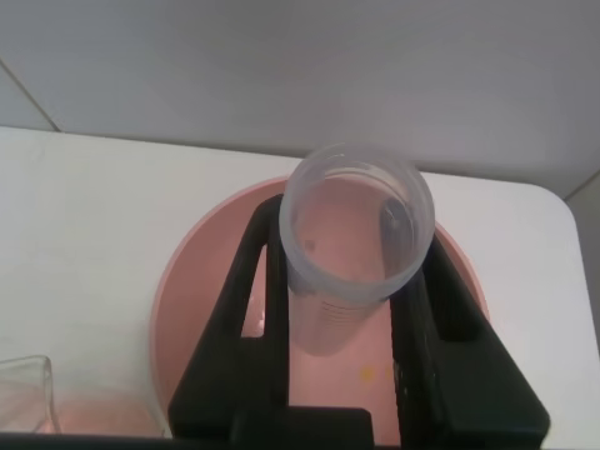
Along the camera's viewing axis, how much farther is the spot at pixel [104, 336] than the bowl at [199, 300]? 41 millimetres
Along the camera's viewing axis, how much farther is the spot at pixel [136, 85] than the spot at pixel [386, 31]? 54 millimetres
Say the depth of the spot at pixel [286, 110]. 261 millimetres
Estimate depth: the spot at pixel [558, 80]. 215 millimetres
Calculate the distance from the spot at pixel [286, 110] to the bowl at [199, 300]. 132 millimetres
Is the camera more than 400 millimetres away from the spot at pixel [391, 91]? No
Can you tell how far the spot at pixel [6, 351] is from the camera? 241 millimetres
Please estimate how far the spot at pixel [6, 351] lies from the spot at pixel [136, 85]. 180 millimetres
